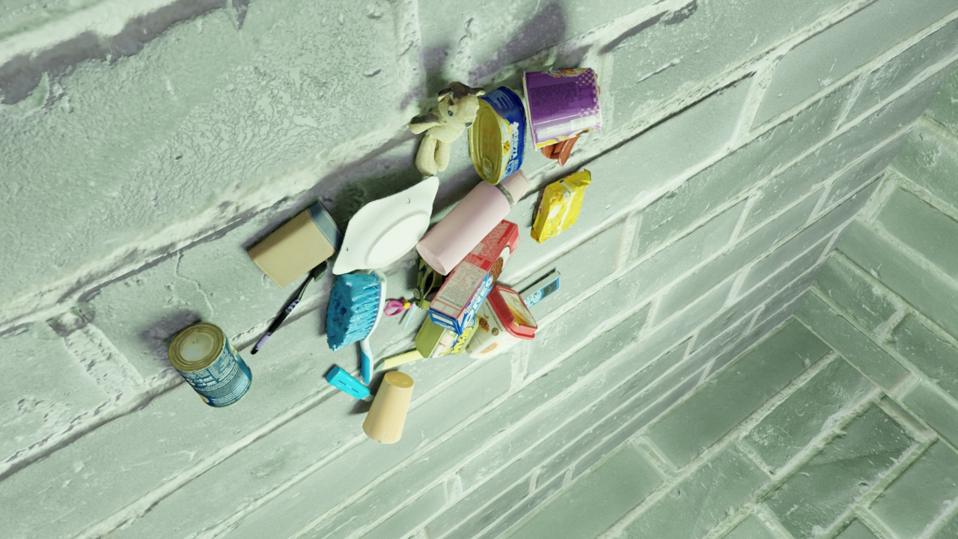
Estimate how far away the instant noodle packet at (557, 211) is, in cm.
123.1
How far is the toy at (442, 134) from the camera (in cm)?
90.0
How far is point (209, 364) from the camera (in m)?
0.885
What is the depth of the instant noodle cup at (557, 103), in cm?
94.7
